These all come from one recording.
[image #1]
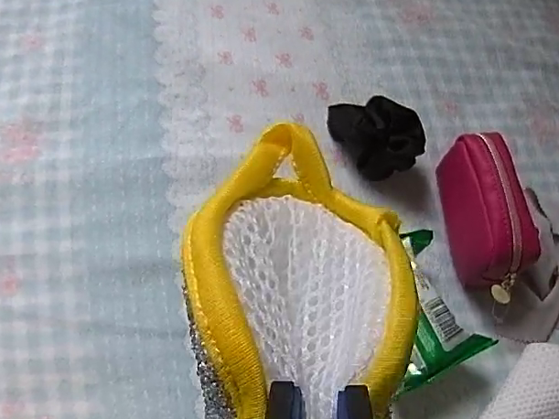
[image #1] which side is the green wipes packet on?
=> Right.
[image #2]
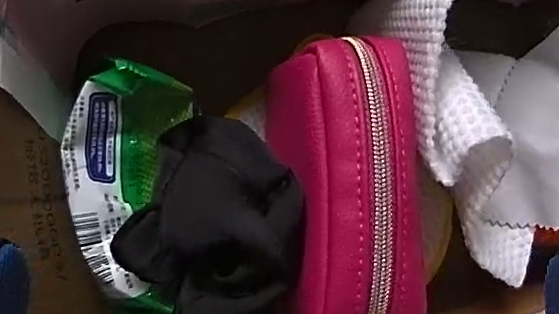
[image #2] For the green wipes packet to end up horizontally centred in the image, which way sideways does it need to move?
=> Right.
